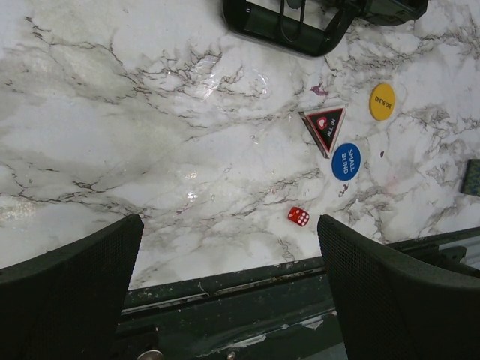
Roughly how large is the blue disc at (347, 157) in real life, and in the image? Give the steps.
True size: about 4.9 cm
Opposite edges: (339, 179), (353, 144)
Apparent size = sqrt((353 - 339)^2 + (179 - 144)^2) = 38 px
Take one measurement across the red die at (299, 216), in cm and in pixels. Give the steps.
True size: about 2.2 cm
Opposite edges: (290, 211), (307, 221)
Apparent size = sqrt((307 - 290)^2 + (221 - 211)^2) = 20 px
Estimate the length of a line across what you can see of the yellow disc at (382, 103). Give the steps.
True size: about 4.7 cm
Opposite edges: (382, 83), (382, 120)
Apparent size = 120 - 83 = 37 px
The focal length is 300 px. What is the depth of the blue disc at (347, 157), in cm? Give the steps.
Depth = focal length * true size / apparent size = 300 * 4.9 / 38 = 38.7 cm
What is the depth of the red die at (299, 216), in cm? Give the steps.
Depth = focal length * true size / apparent size = 300 * 2.2 / 20 = 33.0 cm
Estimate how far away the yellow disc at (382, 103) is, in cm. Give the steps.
Depth = focal length * true size / apparent size = 300 * 4.7 / 37 = 38.1 cm
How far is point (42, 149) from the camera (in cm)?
22.1
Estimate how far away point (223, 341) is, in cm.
34.0
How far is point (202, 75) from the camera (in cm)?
26.9
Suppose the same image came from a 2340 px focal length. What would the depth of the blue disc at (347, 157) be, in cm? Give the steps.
Depth = focal length * true size / apparent size = 2340 * 4.9 / 38 = 301.7 cm
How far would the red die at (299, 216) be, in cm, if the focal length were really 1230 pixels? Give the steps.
Depth = focal length * true size / apparent size = 1230 * 2.2 / 20 = 135.3 cm
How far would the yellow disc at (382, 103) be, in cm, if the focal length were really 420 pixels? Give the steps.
Depth = focal length * true size / apparent size = 420 * 4.7 / 37 = 53.4 cm
